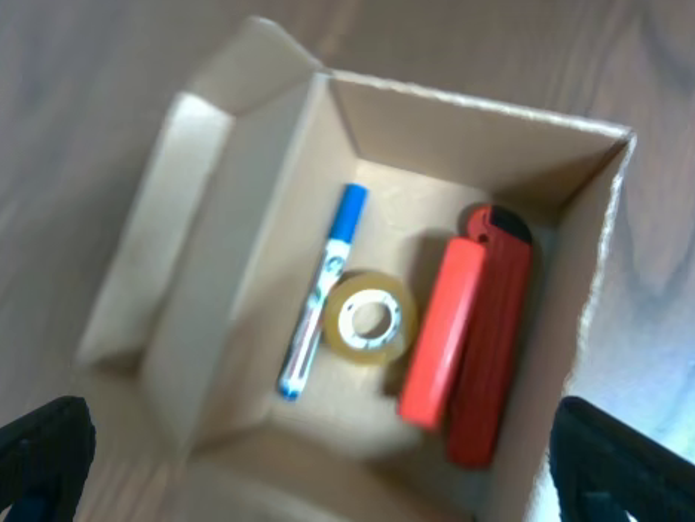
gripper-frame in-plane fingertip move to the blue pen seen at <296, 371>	Left 1 cm, down 12 cm.
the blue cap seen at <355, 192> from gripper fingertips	23 cm.
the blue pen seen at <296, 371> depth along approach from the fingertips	17 cm.
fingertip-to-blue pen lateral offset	Left 1 cm.
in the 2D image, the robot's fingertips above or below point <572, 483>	Above.
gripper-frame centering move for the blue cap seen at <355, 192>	Right 3 cm, down 3 cm.
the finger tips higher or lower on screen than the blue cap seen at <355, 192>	Lower.
